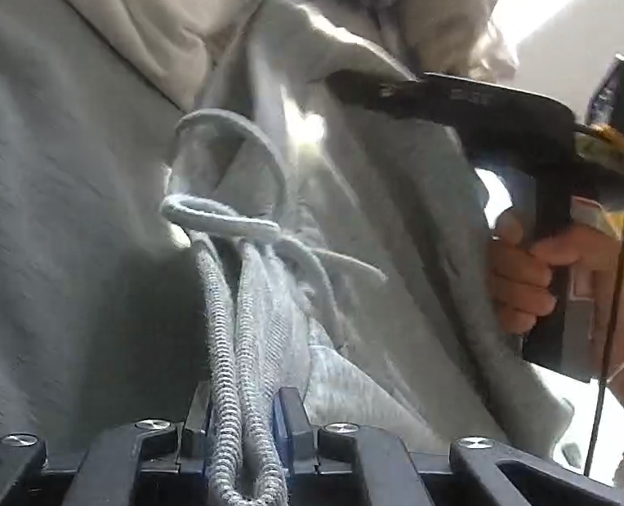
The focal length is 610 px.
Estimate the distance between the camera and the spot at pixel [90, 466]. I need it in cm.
8.4 cm

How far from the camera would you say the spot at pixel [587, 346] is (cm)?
31.0 cm

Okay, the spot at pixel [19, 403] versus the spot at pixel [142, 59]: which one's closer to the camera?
the spot at pixel [19, 403]

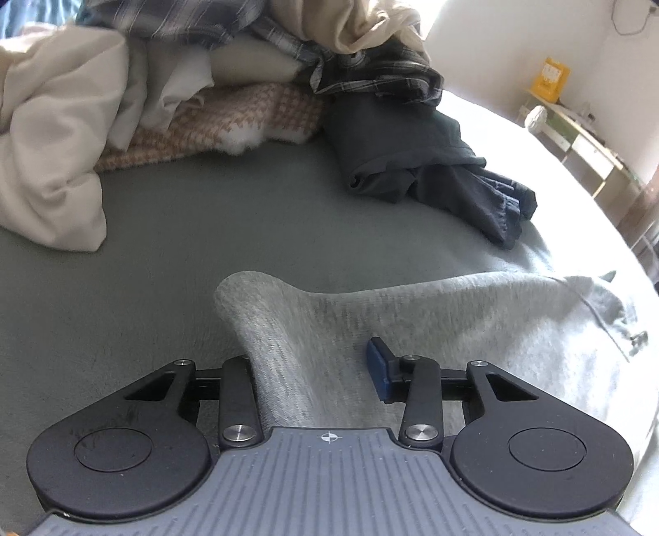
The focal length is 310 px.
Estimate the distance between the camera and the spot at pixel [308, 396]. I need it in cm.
9.7 cm

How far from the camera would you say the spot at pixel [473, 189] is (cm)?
28.5 cm

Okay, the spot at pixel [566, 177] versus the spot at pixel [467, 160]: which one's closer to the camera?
the spot at pixel [467, 160]

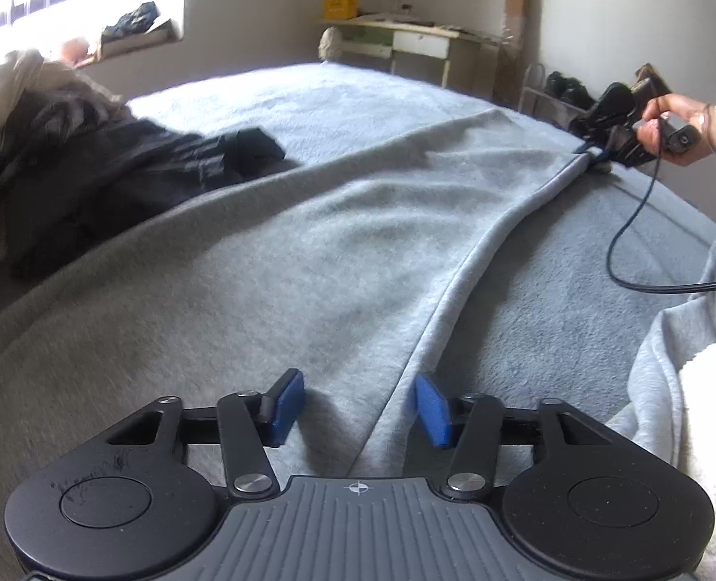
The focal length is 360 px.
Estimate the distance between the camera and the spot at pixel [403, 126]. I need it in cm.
48.5 cm

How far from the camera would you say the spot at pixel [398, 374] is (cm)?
16.9 cm

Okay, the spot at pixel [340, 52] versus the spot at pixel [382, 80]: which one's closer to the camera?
the spot at pixel [382, 80]

